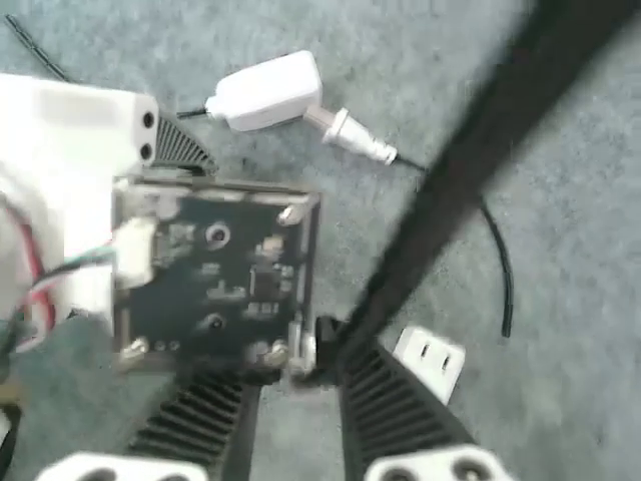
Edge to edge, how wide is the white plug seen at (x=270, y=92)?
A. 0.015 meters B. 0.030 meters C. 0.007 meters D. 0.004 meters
B
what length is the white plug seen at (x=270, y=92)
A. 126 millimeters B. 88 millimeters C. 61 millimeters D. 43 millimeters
C
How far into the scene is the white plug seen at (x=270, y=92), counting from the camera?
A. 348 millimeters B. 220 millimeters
B
